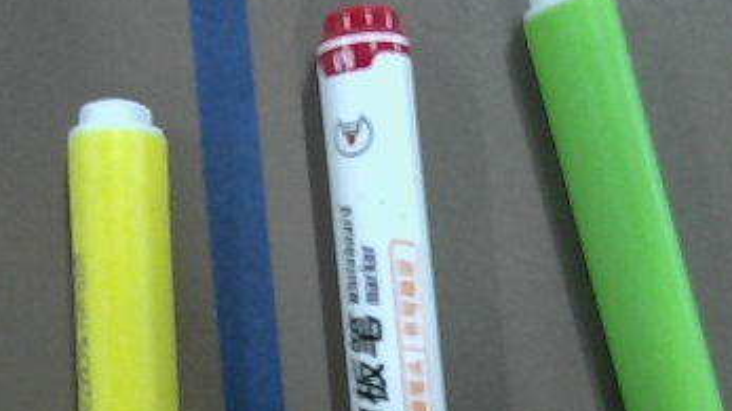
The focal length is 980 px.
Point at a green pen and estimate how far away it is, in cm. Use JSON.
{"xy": [572, 26], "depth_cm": 16.0}
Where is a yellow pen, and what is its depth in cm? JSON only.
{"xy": [117, 148], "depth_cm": 15.5}
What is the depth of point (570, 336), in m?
0.17
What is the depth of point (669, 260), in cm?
15.7
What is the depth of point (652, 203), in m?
0.16
